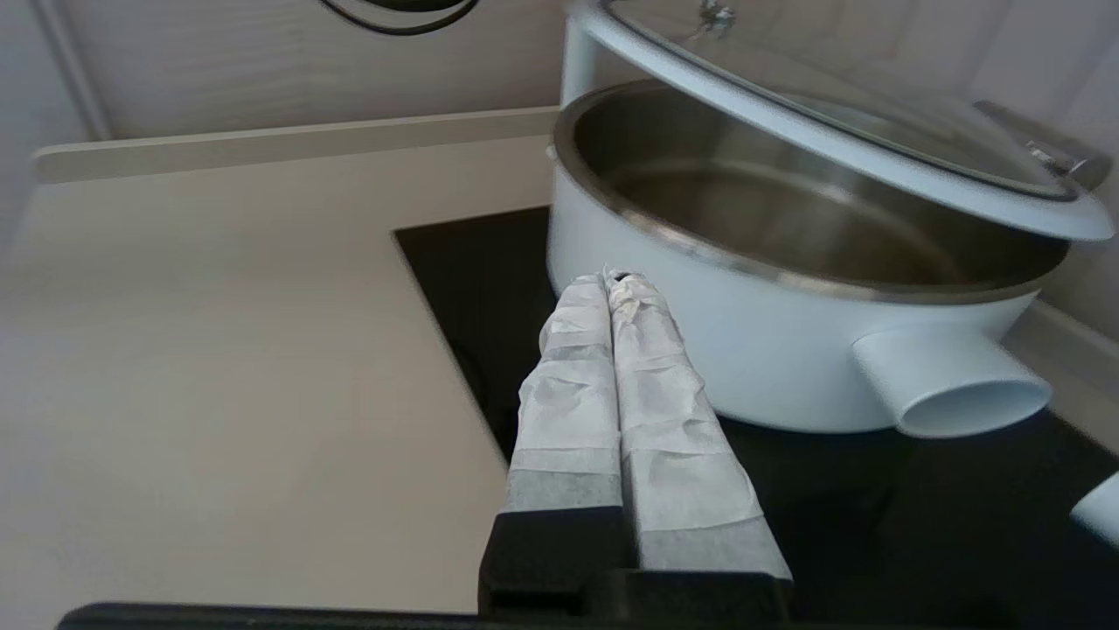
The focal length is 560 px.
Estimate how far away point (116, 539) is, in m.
0.25
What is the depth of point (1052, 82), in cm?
42.3
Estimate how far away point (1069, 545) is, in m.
0.29
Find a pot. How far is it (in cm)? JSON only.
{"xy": [849, 291], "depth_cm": 26.3}
